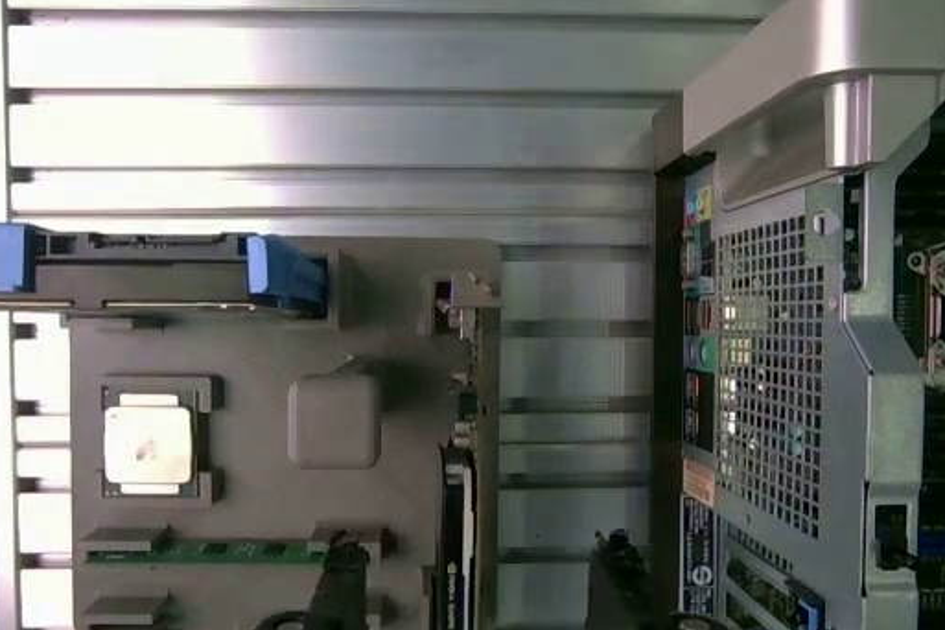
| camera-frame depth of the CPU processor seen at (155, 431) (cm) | 35.3 |
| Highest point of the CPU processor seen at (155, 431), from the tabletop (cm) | 2.3 |
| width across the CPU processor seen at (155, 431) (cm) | 5.0 |
